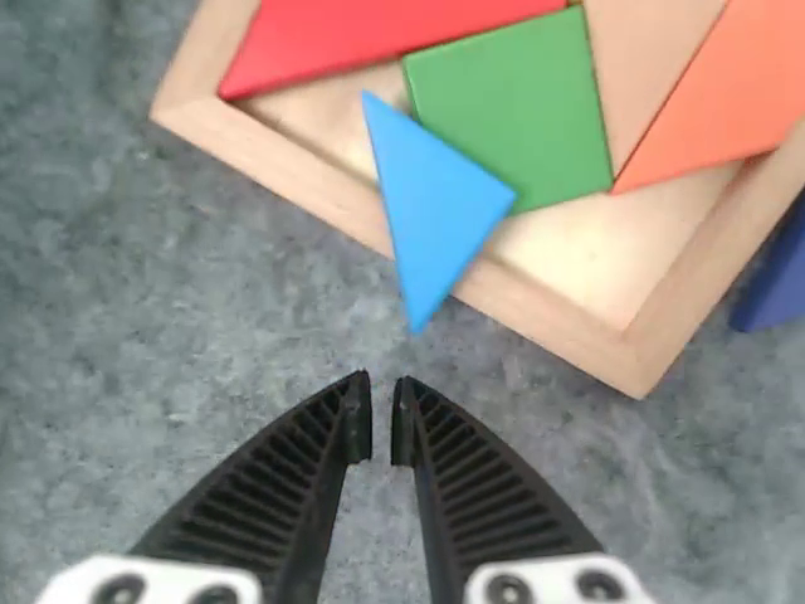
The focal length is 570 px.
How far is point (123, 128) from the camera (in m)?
0.122
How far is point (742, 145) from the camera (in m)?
0.118
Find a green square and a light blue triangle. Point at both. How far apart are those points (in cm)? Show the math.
Green square: pixel (507, 95), depth ≈ 11.4 cm
Light blue triangle: pixel (445, 204), depth ≈ 11.2 cm
Offset across the image ≈ 2.5 cm
Depth offset = 11.4 - 11.2 = 0.2 cm
Straight-line distance = √(offset across the image² + depth offset²) = √(2.5² + 0.2²) = 2.5 cm
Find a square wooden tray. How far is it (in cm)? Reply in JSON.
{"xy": [608, 279], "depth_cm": 12.9}
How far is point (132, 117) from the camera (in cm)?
12.1
